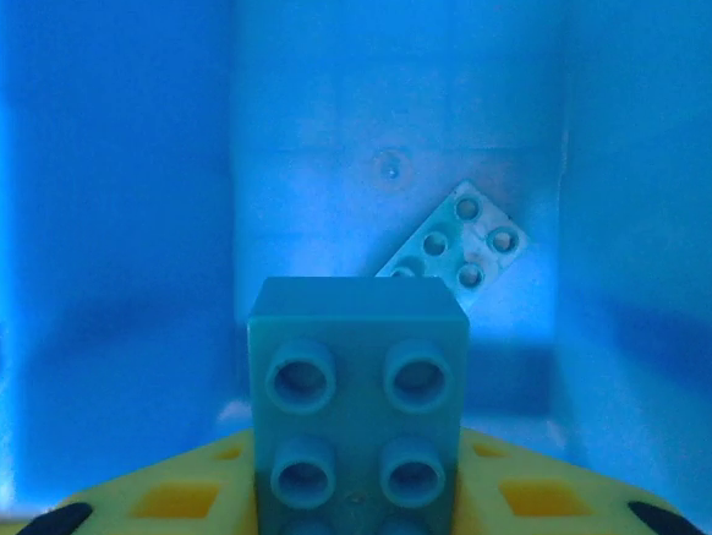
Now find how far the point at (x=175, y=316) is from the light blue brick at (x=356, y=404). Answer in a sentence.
The straight-line distance between the light blue brick at (x=356, y=404) and the point at (x=175, y=316) is 98 millimetres.
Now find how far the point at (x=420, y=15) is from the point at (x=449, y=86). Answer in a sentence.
The straight-line distance between the point at (x=449, y=86) and the point at (x=420, y=15) is 29 millimetres.
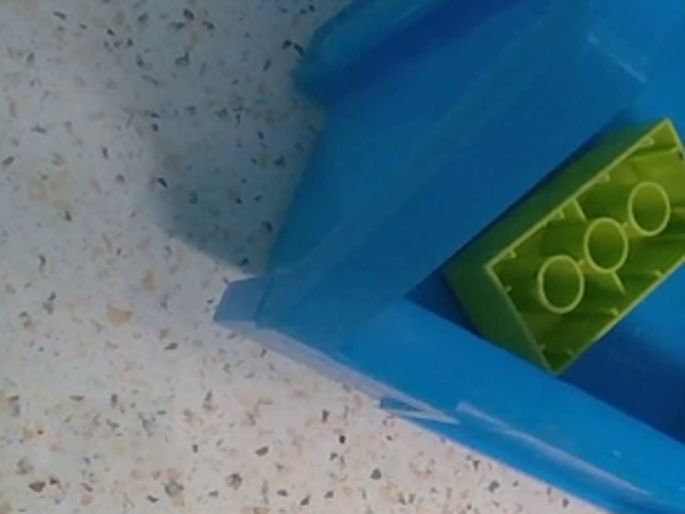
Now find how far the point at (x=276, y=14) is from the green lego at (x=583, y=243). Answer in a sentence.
The straight-line distance between the green lego at (x=583, y=243) and the point at (x=276, y=14) is 87 millimetres.
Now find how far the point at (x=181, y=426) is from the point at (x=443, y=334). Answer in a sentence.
The straight-line distance between the point at (x=443, y=334) and the point at (x=181, y=426) is 68 millimetres.
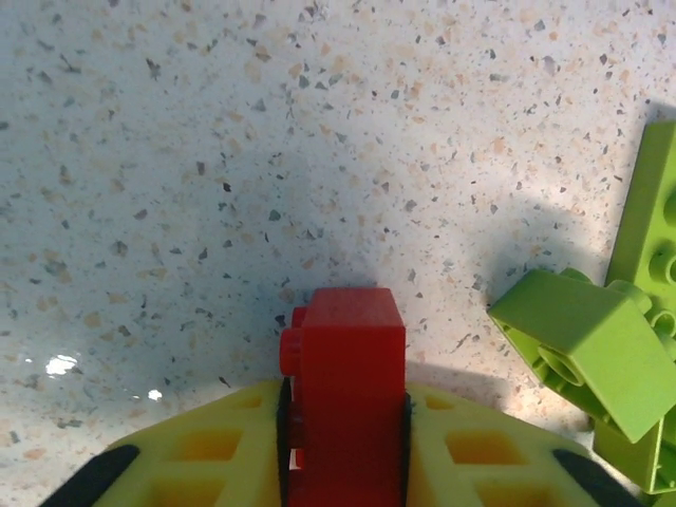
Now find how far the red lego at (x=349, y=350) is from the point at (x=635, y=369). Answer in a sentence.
The straight-line distance between the point at (x=635, y=369) and the red lego at (x=349, y=350) is 65 millimetres.
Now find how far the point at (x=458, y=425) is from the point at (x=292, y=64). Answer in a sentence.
The straight-line distance between the point at (x=292, y=64) and the point at (x=458, y=425) is 84 millimetres.
